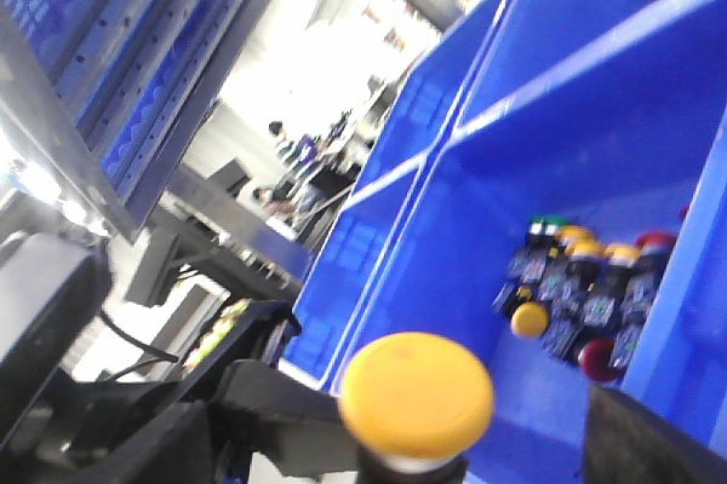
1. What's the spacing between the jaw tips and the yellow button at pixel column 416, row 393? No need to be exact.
28 mm
